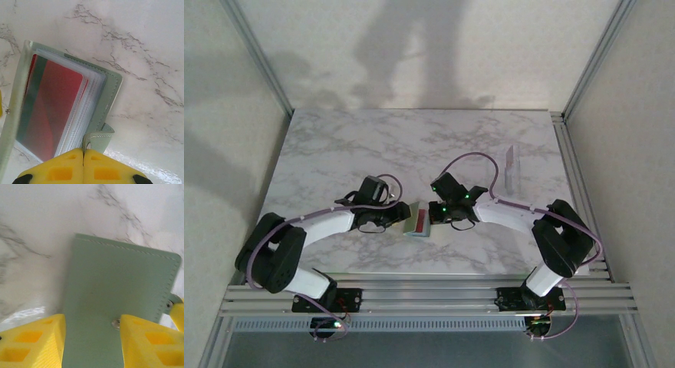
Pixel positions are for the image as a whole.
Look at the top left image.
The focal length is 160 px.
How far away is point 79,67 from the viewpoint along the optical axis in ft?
0.412

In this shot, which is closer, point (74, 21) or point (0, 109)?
point (0, 109)

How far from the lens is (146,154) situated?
132 millimetres

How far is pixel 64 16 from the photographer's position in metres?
0.146

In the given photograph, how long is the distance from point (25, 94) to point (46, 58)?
41mm

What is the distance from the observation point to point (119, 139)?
0.138 m

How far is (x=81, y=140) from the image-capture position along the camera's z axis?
13.7 cm

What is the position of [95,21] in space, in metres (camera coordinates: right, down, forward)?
(0.003, -0.059, 0.137)

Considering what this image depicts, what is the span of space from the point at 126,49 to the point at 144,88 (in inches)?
1.33

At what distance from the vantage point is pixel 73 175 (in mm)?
62

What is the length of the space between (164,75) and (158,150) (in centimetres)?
5.9

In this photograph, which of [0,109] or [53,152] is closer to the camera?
[0,109]

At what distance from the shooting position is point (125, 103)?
134 millimetres

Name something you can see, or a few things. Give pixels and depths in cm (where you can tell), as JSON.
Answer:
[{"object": "teal band", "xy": [33, 94]}, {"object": "card holder", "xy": [111, 88], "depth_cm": 13.6}]

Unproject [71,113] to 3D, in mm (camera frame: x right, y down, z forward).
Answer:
(-16, 17, 128)

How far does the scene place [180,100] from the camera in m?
0.121

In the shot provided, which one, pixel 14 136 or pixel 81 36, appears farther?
pixel 14 136

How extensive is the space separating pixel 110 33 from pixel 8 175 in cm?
19.4
